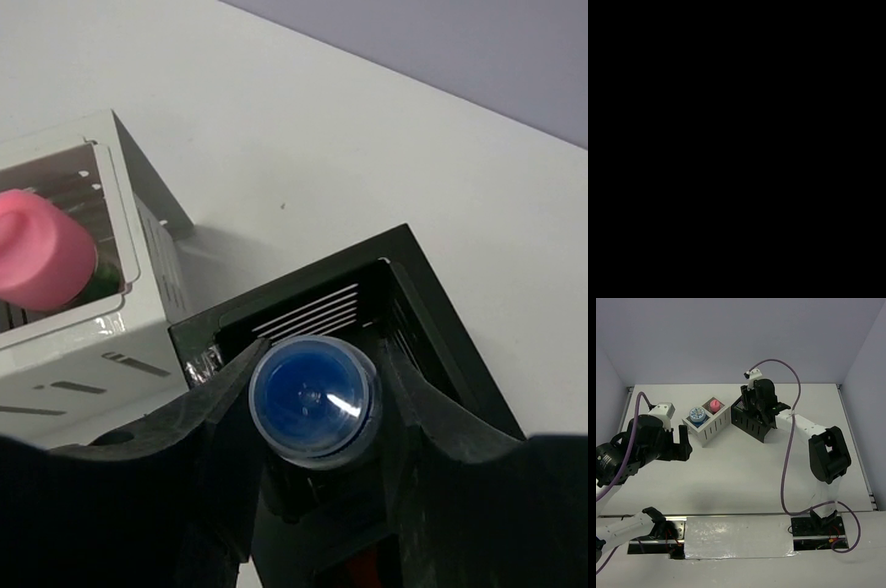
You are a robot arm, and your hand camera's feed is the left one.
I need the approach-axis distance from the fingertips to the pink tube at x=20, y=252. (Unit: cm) Estimated 4.2 cm.
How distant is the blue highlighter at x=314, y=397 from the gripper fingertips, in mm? That's about 36 mm.
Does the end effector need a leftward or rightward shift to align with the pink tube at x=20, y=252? From what I can see, left.
